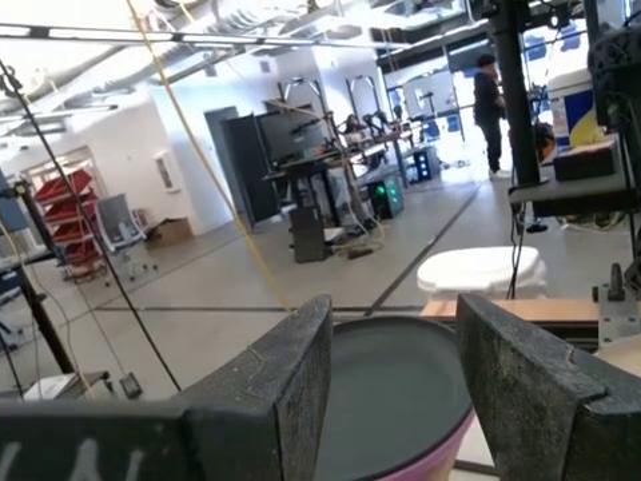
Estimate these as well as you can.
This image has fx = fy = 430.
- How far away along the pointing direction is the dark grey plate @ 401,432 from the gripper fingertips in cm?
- About 13.5 cm.
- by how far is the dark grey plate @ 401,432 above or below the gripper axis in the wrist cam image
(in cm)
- Down by 16.4 cm.
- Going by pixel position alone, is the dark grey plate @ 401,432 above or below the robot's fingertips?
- Below.
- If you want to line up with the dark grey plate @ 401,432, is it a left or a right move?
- Right.
